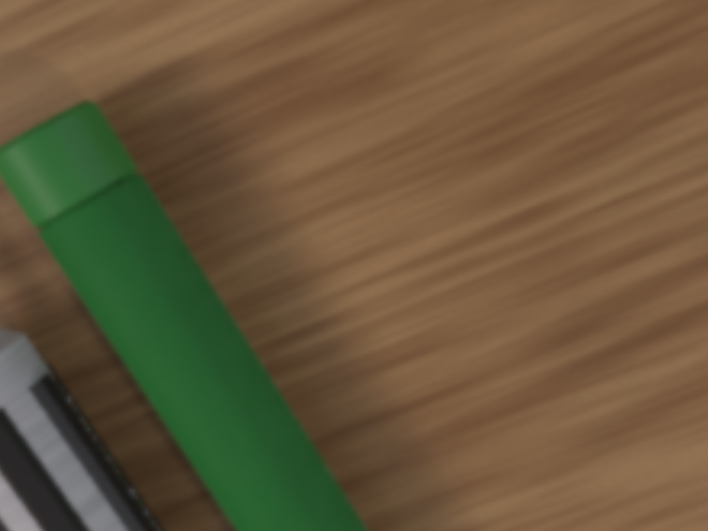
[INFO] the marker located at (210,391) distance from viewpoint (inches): 8
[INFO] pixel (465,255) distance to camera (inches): 8
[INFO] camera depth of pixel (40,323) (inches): 8
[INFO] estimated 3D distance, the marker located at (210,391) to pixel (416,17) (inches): 3
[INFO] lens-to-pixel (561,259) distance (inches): 8
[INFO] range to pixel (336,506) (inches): 8
